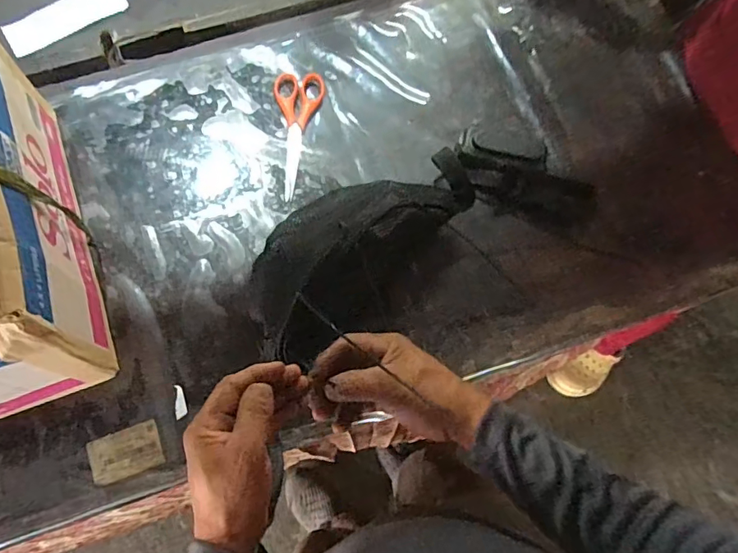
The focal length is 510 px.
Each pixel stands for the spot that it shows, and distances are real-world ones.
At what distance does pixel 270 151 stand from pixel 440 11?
0.332 metres

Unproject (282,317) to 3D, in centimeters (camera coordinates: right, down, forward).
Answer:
(-8.7, 4.1, 49.4)

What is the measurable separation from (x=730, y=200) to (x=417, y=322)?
1.429ft

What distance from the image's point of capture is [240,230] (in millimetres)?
604

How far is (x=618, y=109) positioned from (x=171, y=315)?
2.063 ft

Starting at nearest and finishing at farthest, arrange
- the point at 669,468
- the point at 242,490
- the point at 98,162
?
the point at 242,490 → the point at 98,162 → the point at 669,468

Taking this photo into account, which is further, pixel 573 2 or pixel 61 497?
pixel 573 2

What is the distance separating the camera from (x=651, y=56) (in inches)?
29.80

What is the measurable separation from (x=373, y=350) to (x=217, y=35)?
53.1 centimetres

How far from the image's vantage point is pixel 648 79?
739mm

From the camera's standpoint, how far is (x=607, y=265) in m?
0.639

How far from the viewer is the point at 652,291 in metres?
0.646

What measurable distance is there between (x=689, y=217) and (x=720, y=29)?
230 mm

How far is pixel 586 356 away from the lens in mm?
1400

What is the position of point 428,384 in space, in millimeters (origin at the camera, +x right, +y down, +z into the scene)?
(47, 91, 436)

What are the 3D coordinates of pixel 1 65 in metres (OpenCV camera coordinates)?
(-0.381, -0.220, 0.473)

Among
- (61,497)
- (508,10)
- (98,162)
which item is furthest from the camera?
(508,10)

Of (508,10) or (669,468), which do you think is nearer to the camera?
(508,10)

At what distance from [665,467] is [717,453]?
143mm

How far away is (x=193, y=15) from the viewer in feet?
2.255

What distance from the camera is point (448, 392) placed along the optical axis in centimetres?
43.5

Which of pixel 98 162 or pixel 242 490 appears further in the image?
pixel 98 162

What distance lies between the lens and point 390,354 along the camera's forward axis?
452 mm
